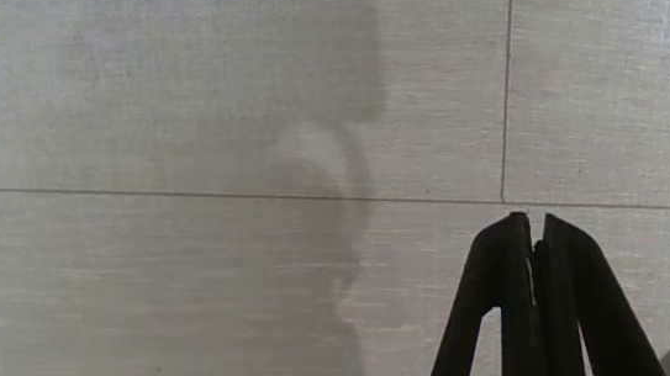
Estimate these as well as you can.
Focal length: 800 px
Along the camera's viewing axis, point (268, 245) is 18.7 inches out.
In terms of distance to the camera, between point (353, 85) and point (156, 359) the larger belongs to point (156, 359).
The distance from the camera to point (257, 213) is 18.5 inches.
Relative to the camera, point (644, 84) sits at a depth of 16.1 inches.
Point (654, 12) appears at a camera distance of 15.7 inches.
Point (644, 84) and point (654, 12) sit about 1.4 inches from each other.
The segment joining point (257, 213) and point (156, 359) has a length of 4.8 inches.
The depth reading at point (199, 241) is 19.0 inches.
